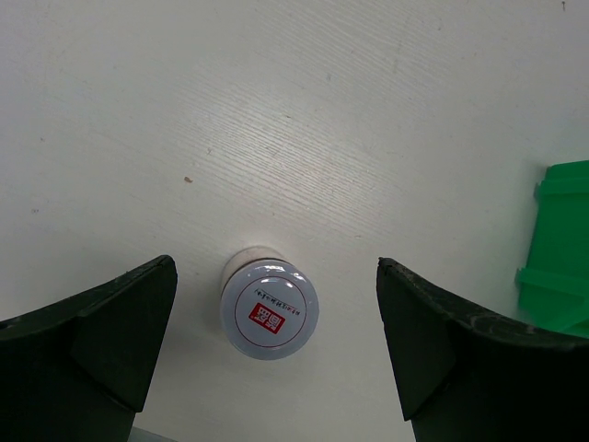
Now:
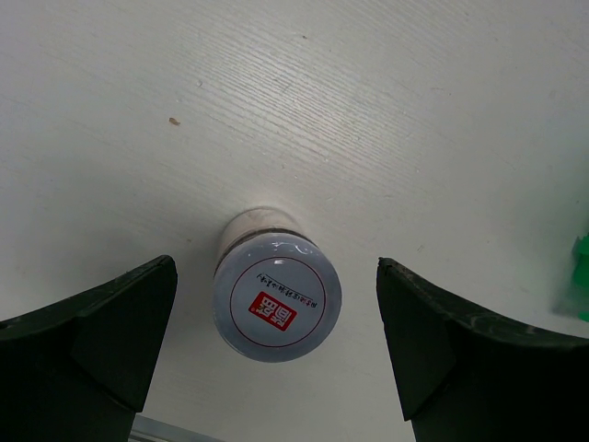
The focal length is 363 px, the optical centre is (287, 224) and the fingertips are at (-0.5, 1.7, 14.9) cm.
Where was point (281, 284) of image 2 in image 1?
[272, 297]
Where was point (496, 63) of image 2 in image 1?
[435, 133]
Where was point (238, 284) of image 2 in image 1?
[241, 297]
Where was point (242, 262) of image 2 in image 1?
[243, 281]
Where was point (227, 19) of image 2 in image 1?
[230, 105]
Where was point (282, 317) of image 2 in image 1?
[274, 322]
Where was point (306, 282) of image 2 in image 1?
[292, 295]
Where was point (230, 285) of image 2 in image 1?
[235, 298]
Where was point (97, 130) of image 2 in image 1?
[127, 187]
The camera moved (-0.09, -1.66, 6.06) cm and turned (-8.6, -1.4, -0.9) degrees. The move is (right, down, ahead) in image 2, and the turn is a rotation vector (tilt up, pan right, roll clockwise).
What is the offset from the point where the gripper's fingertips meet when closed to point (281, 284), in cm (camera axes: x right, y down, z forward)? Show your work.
In image 1: (272, 297)
Lens distortion: small
Without the rotation = (272, 297) rotated by (8.6, 1.4, 0.9) degrees = (280, 241)
Disparity in y = 241 - 284 = -43 px
Pixels from centre = 241 - 224 = 17 px
Depth = (focal length * move down - pixels from centre * move ahead) / disparity = (363 * (-1.66) - 17 * 6.06) / (-43) = (-602.58 - 103.02) / (-43) = -705.6 / (-43) = 16.4 cm
Right of the camera = (x - centre x) * depth / focal length = (281 - 287) * 16.4 / 363 = -0.3 cm
Down from the camera = (y - centre y) * depth / focal length = (284 - 224) * 16.4 / 363 = 2.7 cm
Offset = (right, down, depth) - fingertips = (-0.3, 2.7, 16.4) - (-0.5, 1.7, 14.9) = (0.2, 1.0, 1.5) cm
Between the fingers? no
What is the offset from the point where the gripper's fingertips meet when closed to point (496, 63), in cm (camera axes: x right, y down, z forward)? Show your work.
In image 1: (435, 133)
Lens distortion: small
Without the rotation = (435, 133) rotated by (8.6, 1.4, 0.9) degrees = (455, 74)
Disparity in x = 455 - 496 = -41 px
Pixels from centre = 455 - 287 = 168 px
Depth = (focal length * move right - pixels from centre * move ahead) / disparity = (363 * (-0.09) - 168 * 6.06) / (-41) = (-32.67 - 1018.08) / (-41) = -1050.75 / (-41) = 25.6 cm
Right of the camera: about 15.0 cm
Down from the camera: about -11.6 cm
Offset = (right, down, depth) - fingertips = (15.0, -11.6, 25.6) - (-0.5, 1.7, 14.9) = (15.5, -13.3, 10.7) cm
Between the fingers? no
